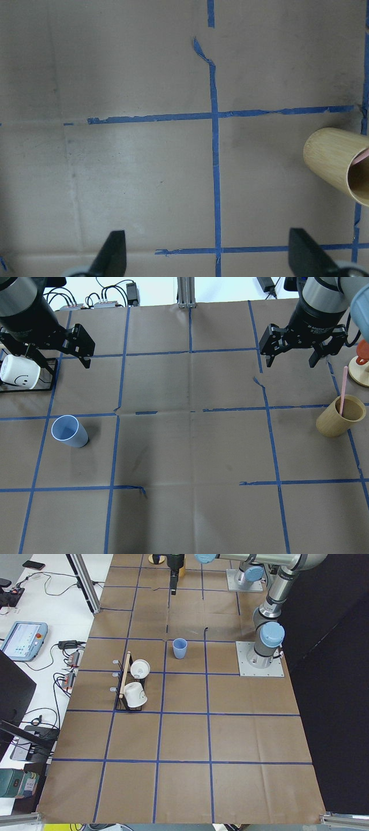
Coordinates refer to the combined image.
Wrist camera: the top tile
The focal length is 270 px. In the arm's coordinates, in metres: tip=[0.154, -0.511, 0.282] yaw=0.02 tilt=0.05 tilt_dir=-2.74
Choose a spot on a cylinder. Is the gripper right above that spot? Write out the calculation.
Cylinder: pixel (340, 171)
Spot straight below the gripper: (201, 154)
Error right in the image ≈ 0.166 m
Error up in the image ≈ -0.001 m
Image right, in the arm's axes = (cos(yaw), sin(yaw)) = (cos(0.02), sin(0.02)) = (1.000, 0.020)
Image up, in the arm's axes = (-sin(yaw), cos(yaw)) = (-0.020, 1.000)
Move = error right · image right + error up · image up = 0.166 · (1.000, 0.020) + (-0.001) · (-0.020, 1.000) = (0.166, 0.002) m
Goal = tip + move = (0.154, -0.511) + (0.166, 0.002) = (0.320, -0.509) m
Distance to move = √(0.166² + 0.002²) = 0.166 m
Lined up (within 0.02 m)? 0.166 ≥ 0.02, so no
